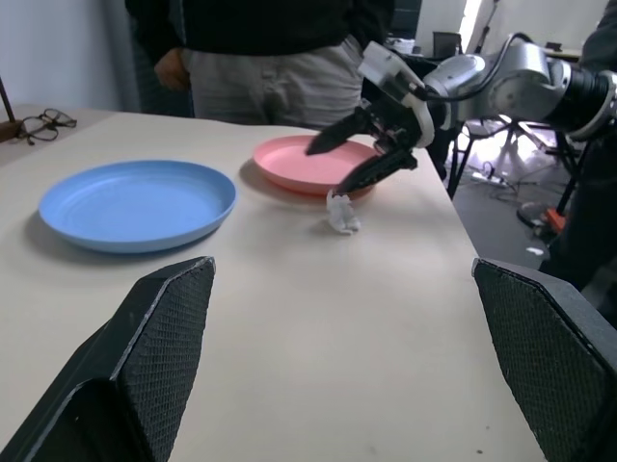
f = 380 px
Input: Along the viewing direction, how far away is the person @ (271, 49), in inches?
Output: 31.2 inches
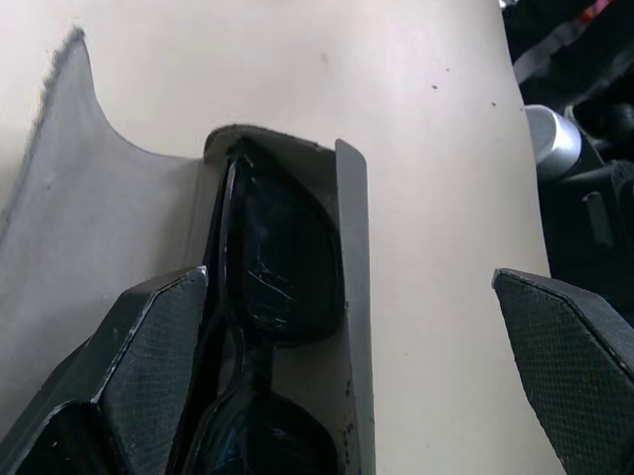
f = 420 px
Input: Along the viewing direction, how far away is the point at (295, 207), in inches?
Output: 4.9 inches
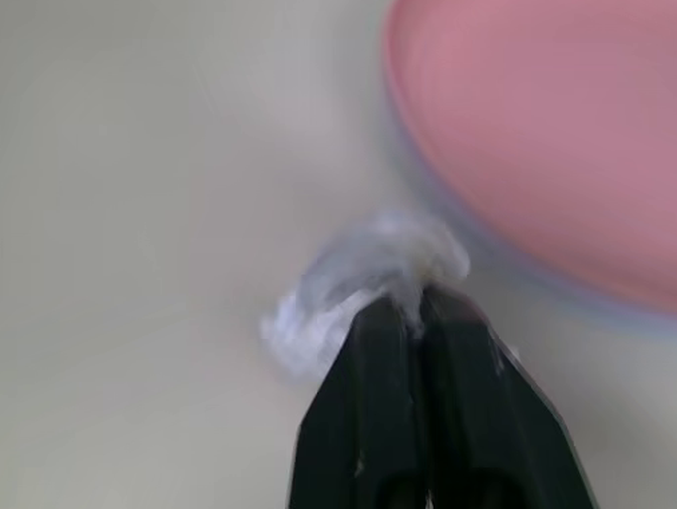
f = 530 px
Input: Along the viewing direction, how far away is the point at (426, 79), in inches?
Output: 8.8 inches
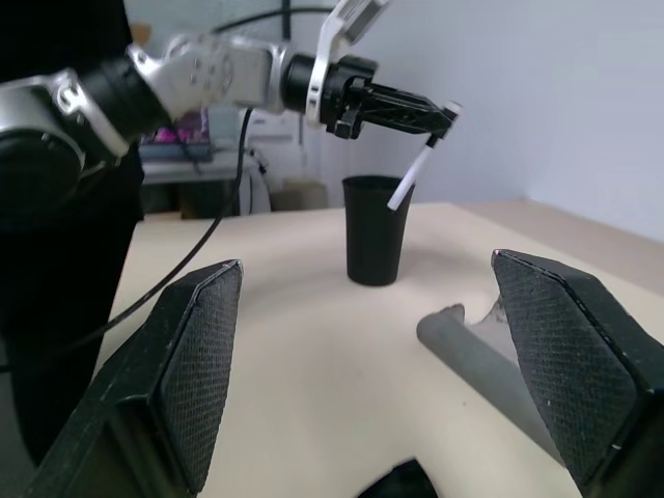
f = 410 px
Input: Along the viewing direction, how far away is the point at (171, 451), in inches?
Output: 2.5 inches
